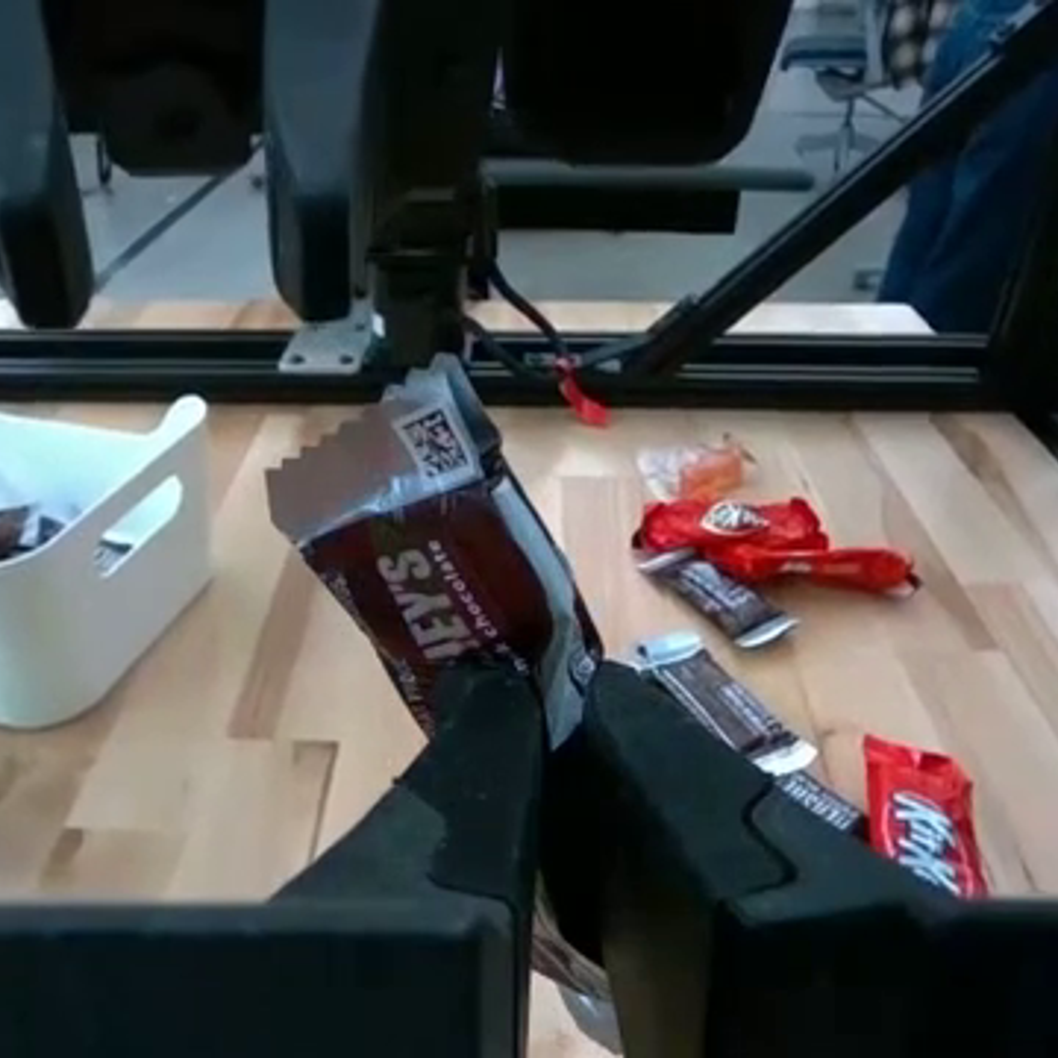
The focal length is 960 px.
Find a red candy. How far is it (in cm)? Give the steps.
Pixel: (918, 780)
Edges: (872, 819), (972, 812)
Span in pixels = √((972 − 872)² + (819 − 812)²) = 100 px
True span ≈ 3.4 cm
Distance from the camera = focal length × true span ÷ span in pixels = 960 × 3.4 ÷ 100 = 32.6 cm
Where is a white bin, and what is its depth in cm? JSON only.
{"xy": [4, 642], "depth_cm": 32.7}
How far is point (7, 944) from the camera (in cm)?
3.5
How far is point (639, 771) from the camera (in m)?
0.077
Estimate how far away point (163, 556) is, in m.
0.387
